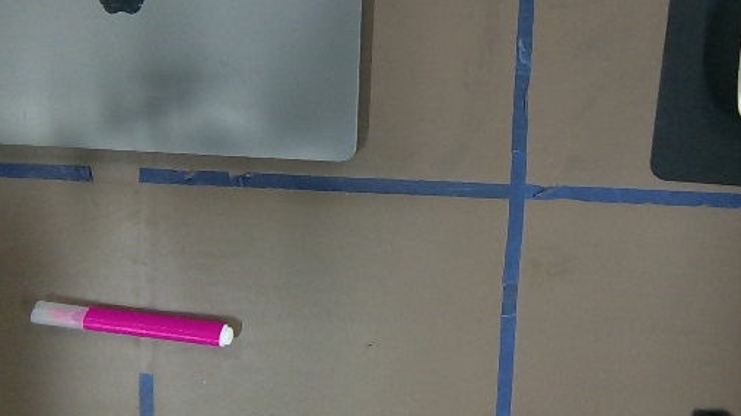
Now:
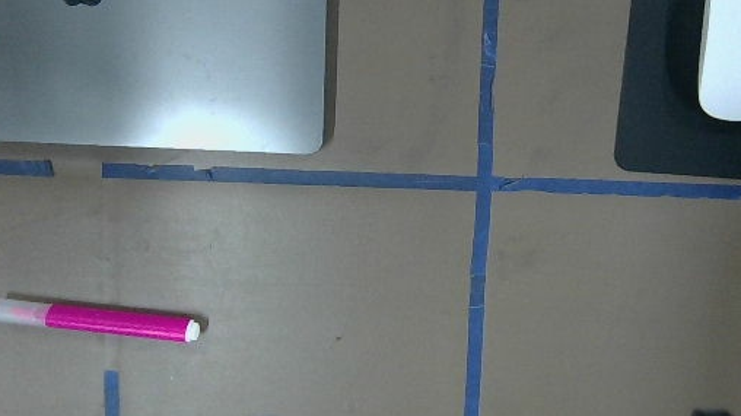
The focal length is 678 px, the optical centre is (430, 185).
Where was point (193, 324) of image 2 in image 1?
[227, 329]
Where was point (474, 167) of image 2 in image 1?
[508, 174]
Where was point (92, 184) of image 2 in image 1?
[129, 189]
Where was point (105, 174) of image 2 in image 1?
[142, 179]
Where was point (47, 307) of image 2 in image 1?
[85, 310]
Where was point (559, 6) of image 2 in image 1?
[595, 13]
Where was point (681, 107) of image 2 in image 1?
[720, 115]
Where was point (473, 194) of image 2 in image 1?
[506, 202]
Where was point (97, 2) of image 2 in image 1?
[136, 9]
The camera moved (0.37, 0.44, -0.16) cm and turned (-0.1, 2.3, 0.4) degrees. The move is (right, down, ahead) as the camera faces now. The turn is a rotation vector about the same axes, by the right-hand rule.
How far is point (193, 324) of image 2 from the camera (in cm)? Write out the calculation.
In image 1: (227, 329)
Lens distortion: small
With the camera's turn undone = (227, 329) rotated by (0.1, -2.3, -0.4) degrees = (198, 331)
Parallax in y = 331 − 324 = 7 px, too small to triangulate
Estimated depth ≈ 45.3 cm
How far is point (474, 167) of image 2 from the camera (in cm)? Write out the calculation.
In image 1: (508, 174)
Lens distortion: small
With the camera's turn undone = (508, 174) rotated by (0.1, -2.3, -0.4) degrees = (480, 172)
Parallax in x = 480 − 474 = 6 px, too small to triangulate
Estimated depth ≈ 44.7 cm
